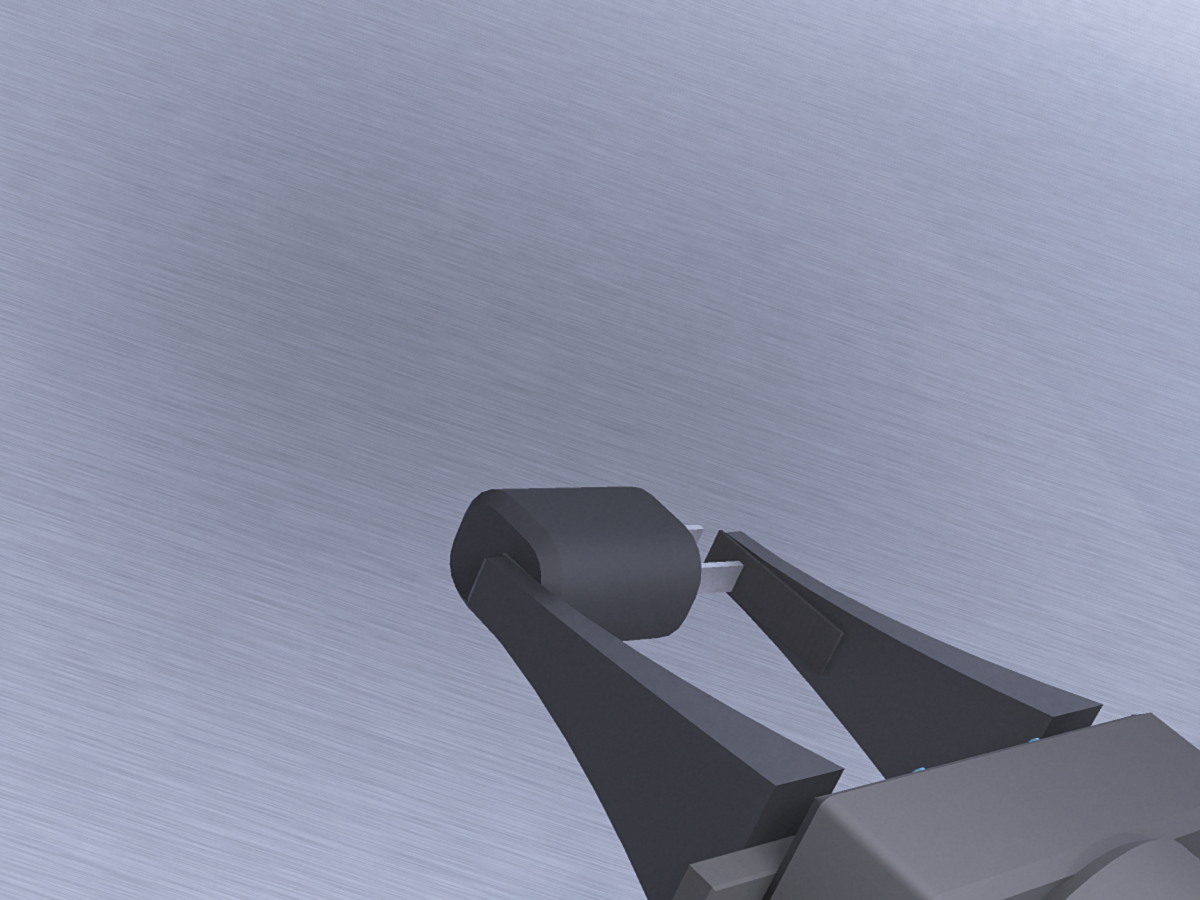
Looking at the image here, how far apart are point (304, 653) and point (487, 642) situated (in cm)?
8.6

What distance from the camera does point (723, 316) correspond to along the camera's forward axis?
124.7 cm

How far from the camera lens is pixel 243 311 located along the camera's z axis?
3.634 feet

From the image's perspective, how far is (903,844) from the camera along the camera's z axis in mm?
312

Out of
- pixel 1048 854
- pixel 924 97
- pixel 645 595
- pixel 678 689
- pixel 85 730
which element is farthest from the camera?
pixel 924 97

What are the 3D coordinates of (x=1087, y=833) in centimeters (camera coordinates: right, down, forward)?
(7.6, 6.0, 33.6)

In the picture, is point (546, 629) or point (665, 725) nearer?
point (665, 725)

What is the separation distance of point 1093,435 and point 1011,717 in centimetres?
90.5

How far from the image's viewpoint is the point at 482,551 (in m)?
0.391

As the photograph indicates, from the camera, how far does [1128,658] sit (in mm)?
1091

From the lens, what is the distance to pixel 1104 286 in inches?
56.13

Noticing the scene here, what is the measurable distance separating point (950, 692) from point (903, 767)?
18 mm

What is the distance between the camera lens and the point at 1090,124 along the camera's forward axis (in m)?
1.643

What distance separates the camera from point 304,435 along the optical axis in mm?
1038

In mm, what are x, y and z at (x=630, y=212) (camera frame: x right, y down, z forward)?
(19, -144, 1315)

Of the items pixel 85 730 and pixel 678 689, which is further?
pixel 85 730

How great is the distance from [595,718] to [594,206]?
0.968 meters
